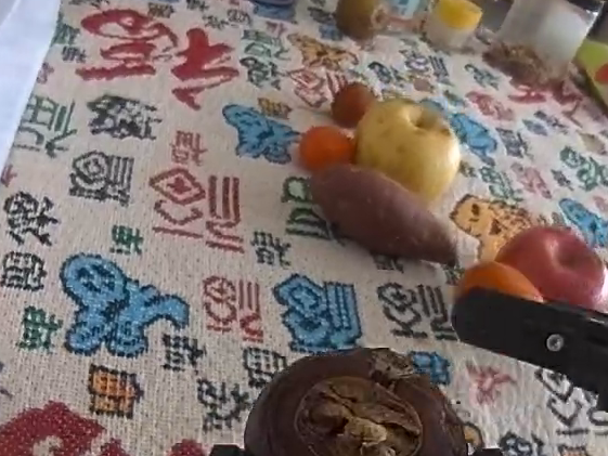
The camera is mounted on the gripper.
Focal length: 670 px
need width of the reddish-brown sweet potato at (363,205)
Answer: 39 millimetres
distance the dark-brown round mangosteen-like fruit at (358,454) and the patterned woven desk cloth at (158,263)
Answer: 228 millimetres
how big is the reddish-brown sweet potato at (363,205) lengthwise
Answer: 92 millimetres
